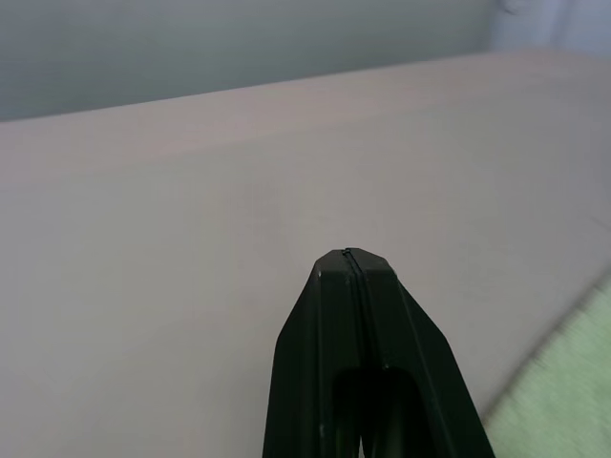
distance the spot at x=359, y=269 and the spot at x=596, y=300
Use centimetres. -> Straight line: 20.1 cm.
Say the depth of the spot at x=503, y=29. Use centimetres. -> 84.9 cm or so.
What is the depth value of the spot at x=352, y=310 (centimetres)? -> 6.6 cm or so.
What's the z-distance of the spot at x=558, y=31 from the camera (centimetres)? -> Approximately 80.8 cm.
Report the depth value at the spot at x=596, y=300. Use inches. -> Close to 8.1 in.
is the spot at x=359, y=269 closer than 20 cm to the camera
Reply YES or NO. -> YES
